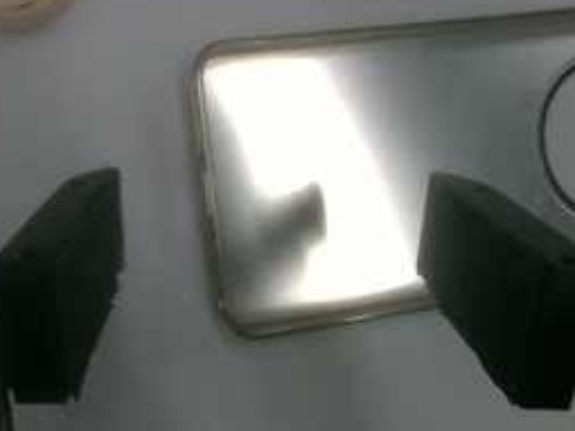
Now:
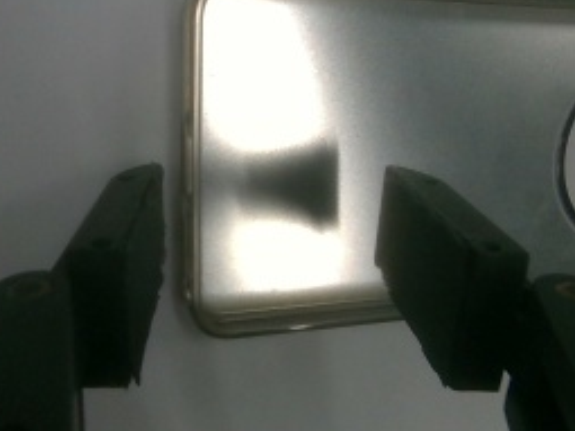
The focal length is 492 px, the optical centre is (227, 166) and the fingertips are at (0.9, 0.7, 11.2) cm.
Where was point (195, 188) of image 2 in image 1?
[215, 211]
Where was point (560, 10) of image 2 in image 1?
[507, 28]
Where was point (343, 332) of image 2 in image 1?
[368, 327]
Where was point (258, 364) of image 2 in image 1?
[293, 364]
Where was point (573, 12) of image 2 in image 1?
[520, 28]
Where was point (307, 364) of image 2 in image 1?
[335, 363]
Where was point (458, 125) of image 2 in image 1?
[438, 135]
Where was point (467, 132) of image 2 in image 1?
[447, 140]
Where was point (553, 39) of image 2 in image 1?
[509, 53]
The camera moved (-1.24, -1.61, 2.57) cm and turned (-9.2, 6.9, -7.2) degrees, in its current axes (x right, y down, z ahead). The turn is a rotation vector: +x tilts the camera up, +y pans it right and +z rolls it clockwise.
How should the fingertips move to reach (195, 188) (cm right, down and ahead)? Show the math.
Match in image 1: (215, 211)
Lens distortion: small
Corrected for the turn = (215, 211) rotated by (9.2, -6.9, 7.2) degrees = (155, 126)
Shift in y = 126 - 188 = -62 px
Pixels from centre = 126 - 166 = -40 px
Depth = (focal length × move down - pixels from centre × move ahead) / shift = (492 × (-1.61) - (-40) × 2.57) / (-62) = (-792.12 - (-102.8)) / (-62) = -689.32 / (-62) = 11.1 cm
Right of the camera = (x - centre x) × depth / focal length = (195 - 227) × 11.1 / 492 = -0.7 cm
Down from the camera = (y - centre y) × depth / focal length = (188 - 166) × 11.1 / 492 = 0.5 cm
Offset = (right, down, depth) - fingertips = (-0.7, 0.5, 11.1) - (0.9, 0.7, 11.2) = (-1.6, -0.2, -0.1) cm
Between the fingers? yes
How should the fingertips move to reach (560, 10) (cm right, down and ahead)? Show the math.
Match in image 1: (507, 28)
Lens distortion: small
Corrected for the turn = (507, 28) rotated by (9.2, -6.9, 7.2) degrees = (465, -17)
Shift in x = 465 - 560 = -95 px
Pixels from centre = 465 - 227 = 238 px
Depth = (focal length × move right - pixels from centre × move ahead) / shift = (492 × (-1.24) - 238 × 2.57) / (-95) = (-610.08 - 611.66) / (-95) = -1221.74 / (-95) = 12.9 cm
Right of the camera = (x - centre x) × depth / focal length = (560 - 227) × 12.9 / 492 = 8.7 cm
Down from the camera = (y - centre y) × depth / focal length = (10 - 166) × 12.9 / 492 = -4.1 cm
Offset = (right, down, depth) - fingertips = (8.7, -4.1, 12.9) - (0.9, 0.7, 11.2) = (7.8, -4.8, 1.7) cm
Between the fingers? no
